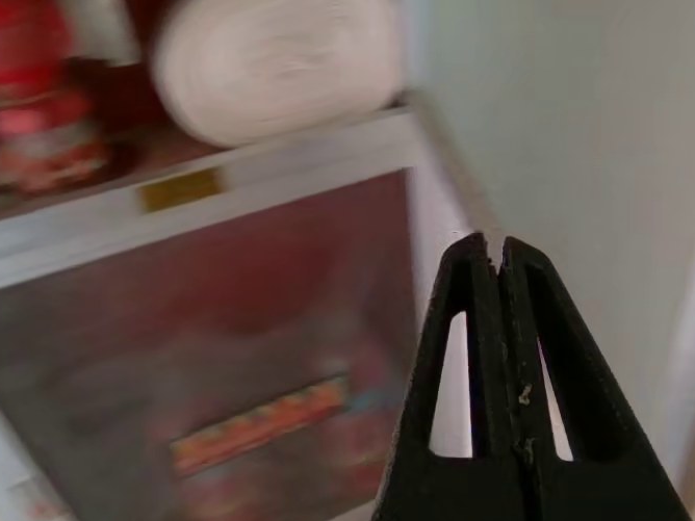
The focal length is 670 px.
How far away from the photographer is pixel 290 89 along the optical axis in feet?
2.519

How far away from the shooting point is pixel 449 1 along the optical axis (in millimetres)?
667

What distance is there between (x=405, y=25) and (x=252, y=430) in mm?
596

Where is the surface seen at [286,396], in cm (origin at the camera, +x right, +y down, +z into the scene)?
(-8.6, 19.5, 98.7)

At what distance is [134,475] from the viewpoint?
0.958 meters

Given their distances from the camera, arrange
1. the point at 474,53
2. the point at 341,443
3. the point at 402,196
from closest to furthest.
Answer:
the point at 474,53, the point at 402,196, the point at 341,443

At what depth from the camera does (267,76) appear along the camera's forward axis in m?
0.752

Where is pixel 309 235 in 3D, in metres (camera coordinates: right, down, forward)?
(-0.045, -0.032, 0.850)

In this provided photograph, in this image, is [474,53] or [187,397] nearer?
[474,53]

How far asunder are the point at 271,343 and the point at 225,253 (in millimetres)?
163

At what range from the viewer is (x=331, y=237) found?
86.3 centimetres

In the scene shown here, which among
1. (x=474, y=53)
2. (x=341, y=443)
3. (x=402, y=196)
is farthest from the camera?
(x=341, y=443)

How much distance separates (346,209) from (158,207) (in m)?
0.221

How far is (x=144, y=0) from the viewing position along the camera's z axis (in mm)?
743

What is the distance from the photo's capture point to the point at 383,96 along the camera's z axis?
801 mm

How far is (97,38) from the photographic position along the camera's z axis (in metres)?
0.691

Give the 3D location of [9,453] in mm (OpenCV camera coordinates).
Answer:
(-399, 231, 857)

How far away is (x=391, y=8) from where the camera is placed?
0.753m

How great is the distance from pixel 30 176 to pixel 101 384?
0.861 ft

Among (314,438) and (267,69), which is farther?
(314,438)

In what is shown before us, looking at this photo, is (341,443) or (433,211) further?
(341,443)

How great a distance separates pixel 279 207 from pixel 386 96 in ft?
0.595

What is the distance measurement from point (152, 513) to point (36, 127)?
58.2 cm
